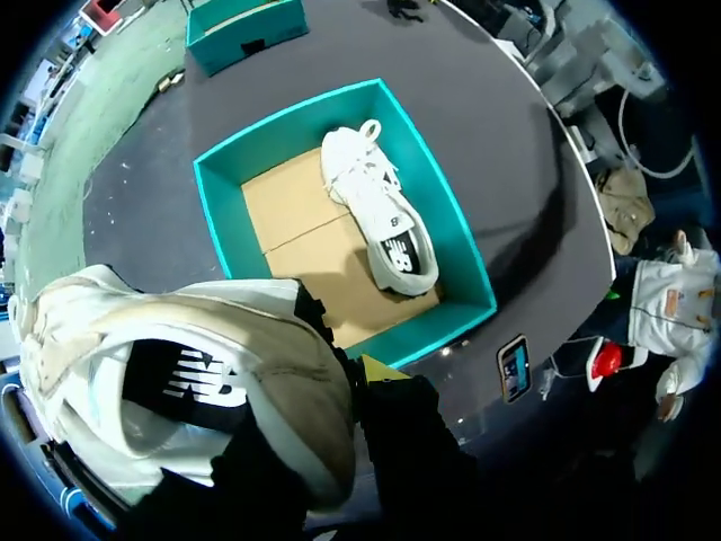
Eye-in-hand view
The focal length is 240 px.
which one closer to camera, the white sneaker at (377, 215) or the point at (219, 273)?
white sneaker at (377, 215)
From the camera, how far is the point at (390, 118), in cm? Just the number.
30.4
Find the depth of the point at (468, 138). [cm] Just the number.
40.8
